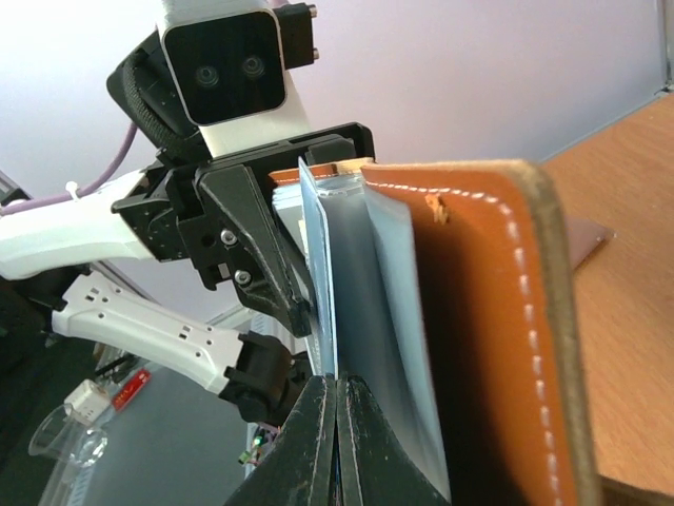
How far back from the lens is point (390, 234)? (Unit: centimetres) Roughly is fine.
Depth: 9 cm.
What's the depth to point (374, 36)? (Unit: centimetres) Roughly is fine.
Roughly 59 cm from the viewpoint.
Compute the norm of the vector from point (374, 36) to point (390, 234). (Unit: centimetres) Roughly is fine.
roughly 59 cm
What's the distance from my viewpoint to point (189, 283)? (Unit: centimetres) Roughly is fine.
It's 79 cm away.
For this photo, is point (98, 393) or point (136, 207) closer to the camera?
The closer one is point (136, 207).
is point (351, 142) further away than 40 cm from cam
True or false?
false
